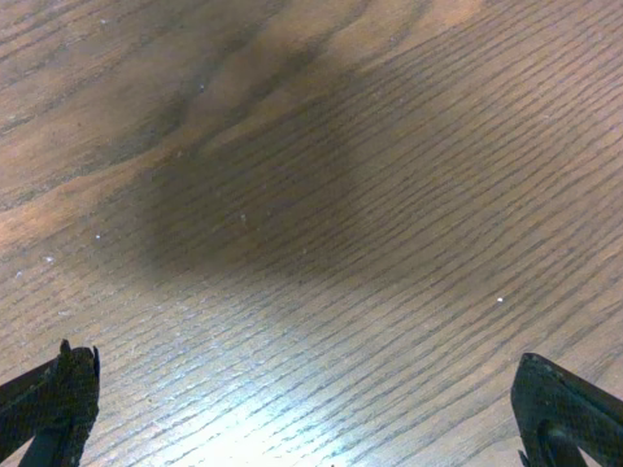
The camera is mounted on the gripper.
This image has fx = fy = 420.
Determine whether pixel (x=312, y=204) or pixel (x=587, y=406) is closer to the camera.
pixel (x=587, y=406)
Can you measure pixel (x=13, y=86) to pixel (x=282, y=90)?
~4.5 inches
depth of pixel (x=282, y=90)
~7.1 inches
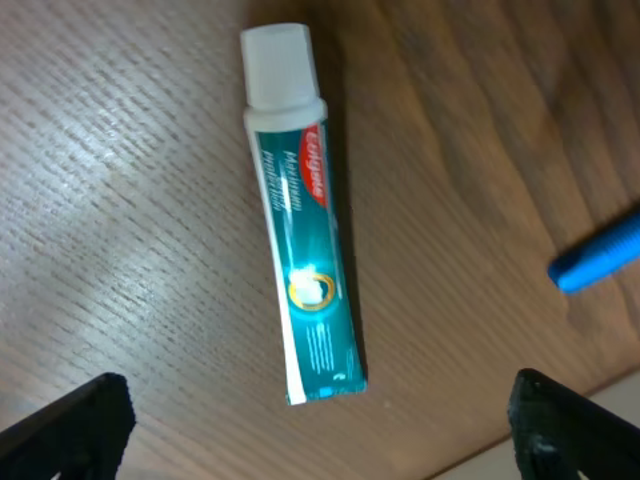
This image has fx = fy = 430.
Determine whether pixel (x=226, y=35) or pixel (x=367, y=367) is closer to the camera.
pixel (x=226, y=35)
Can you measure pixel (x=108, y=87) to pixel (x=367, y=367)?
~5.5 inches
depth of pixel (x=595, y=184)
~5.9 inches
